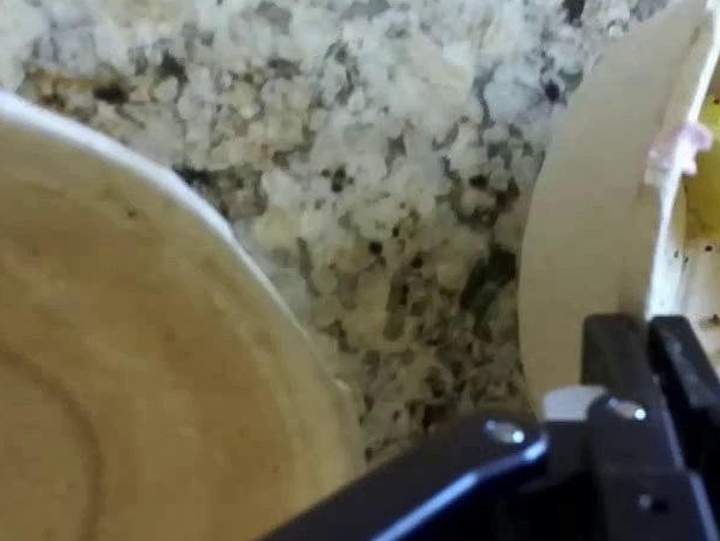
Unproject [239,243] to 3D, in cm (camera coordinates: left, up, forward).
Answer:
(3.4, 0.8, 26.1)

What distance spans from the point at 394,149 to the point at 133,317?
91 millimetres

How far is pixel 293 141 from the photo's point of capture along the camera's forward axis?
0.264m

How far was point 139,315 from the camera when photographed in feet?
0.814

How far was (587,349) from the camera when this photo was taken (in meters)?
0.152

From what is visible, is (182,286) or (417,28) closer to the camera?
(182,286)

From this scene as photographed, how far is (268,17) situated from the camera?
0.848 feet

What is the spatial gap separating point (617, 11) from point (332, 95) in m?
0.105

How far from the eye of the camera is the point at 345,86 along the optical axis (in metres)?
0.266

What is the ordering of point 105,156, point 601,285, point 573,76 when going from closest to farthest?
1. point 601,285
2. point 105,156
3. point 573,76

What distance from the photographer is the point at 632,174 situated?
0.537 ft

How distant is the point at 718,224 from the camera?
261 millimetres

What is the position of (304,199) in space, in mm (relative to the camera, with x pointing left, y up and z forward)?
(16, 21, 266)

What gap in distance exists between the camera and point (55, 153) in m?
0.233

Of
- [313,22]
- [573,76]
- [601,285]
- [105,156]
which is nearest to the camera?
[601,285]

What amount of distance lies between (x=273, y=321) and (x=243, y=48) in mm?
78

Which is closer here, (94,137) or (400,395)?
(94,137)

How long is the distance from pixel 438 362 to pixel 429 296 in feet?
0.073

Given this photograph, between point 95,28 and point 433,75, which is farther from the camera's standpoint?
point 433,75

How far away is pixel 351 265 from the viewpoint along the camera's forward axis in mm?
272

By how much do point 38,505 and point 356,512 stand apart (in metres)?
0.169

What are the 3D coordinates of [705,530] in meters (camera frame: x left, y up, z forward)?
(-0.037, -0.028, 0.088)

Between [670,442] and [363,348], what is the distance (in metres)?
0.167
